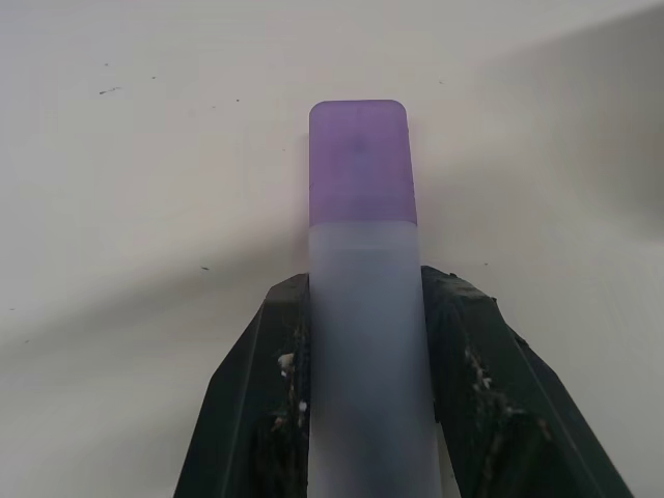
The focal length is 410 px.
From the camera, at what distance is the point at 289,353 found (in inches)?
2.58

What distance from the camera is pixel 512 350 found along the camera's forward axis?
0.211 ft

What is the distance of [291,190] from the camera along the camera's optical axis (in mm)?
119

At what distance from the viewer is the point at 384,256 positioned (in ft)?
0.283

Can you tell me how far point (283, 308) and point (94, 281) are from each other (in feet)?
0.218

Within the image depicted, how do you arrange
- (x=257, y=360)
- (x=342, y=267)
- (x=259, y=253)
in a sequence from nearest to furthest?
(x=257, y=360), (x=342, y=267), (x=259, y=253)

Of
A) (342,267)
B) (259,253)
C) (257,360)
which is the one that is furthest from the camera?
(259,253)

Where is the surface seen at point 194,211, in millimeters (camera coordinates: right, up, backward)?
(-40, 12, -119)

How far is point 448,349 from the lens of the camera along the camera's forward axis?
0.072 m

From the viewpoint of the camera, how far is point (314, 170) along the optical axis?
95 mm

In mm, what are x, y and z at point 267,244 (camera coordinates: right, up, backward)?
(-18, 2, -113)

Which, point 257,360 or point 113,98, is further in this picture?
point 113,98

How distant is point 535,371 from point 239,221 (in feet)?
0.274

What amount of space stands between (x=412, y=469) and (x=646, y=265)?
8.5 centimetres

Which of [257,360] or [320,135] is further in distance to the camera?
[320,135]

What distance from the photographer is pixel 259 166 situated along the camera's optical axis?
122mm

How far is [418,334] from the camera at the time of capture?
3.26 inches

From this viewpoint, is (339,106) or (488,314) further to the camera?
(339,106)

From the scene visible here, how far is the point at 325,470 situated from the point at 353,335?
2.6 centimetres

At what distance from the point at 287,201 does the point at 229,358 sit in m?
0.060

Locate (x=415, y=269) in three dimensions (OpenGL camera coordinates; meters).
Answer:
(0.018, -0.004, -0.088)

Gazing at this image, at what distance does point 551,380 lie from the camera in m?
0.062
